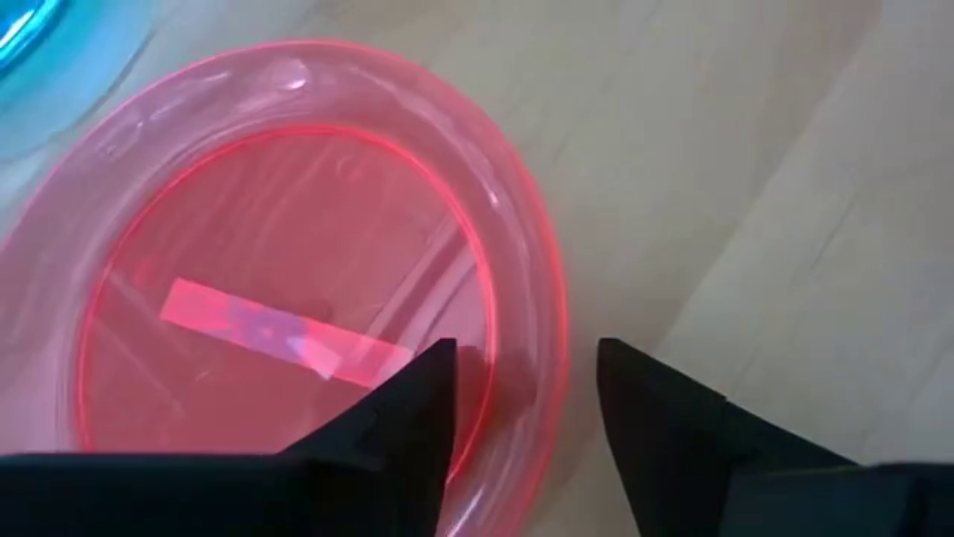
Looking at the image, is the glowing pink-orange translucent plate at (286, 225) situated on the gripper's left or right? Format: JSON

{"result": "left"}

How much reach is still needed along the approach axis to get level with the glowing pink-orange translucent plate, in centimeters? Format: JSON

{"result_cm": 3.7}

